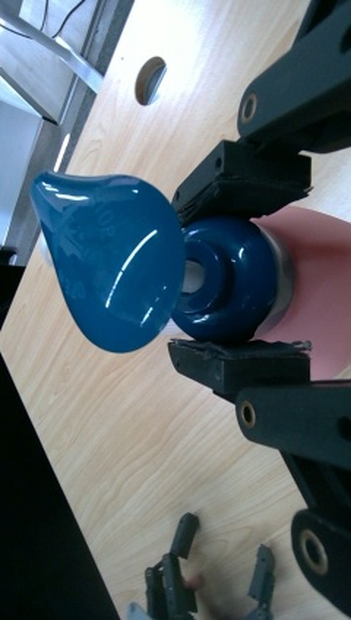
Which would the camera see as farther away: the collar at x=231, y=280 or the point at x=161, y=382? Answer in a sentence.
Comparing the point at x=161, y=382 and the collar at x=231, y=280, the more distant object is the point at x=161, y=382.

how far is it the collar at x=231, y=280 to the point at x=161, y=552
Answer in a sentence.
The Euclidean distance from the collar at x=231, y=280 to the point at x=161, y=552 measures 43.2 cm.

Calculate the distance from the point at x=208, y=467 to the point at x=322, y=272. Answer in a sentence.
A straight line from the point at x=208, y=467 to the point at x=322, y=272 would be 30.2 cm long.

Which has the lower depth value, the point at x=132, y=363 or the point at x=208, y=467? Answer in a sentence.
Measured from the camera, the closer of the point at x=132, y=363 and the point at x=208, y=467 is the point at x=208, y=467.

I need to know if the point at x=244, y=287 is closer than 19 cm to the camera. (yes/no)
yes

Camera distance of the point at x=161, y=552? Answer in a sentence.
The point at x=161, y=552 has a depth from the camera of 38.7 cm.

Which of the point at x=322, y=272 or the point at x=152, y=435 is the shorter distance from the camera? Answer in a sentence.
For the point at x=322, y=272 versus the point at x=152, y=435, closer to the camera is the point at x=322, y=272.

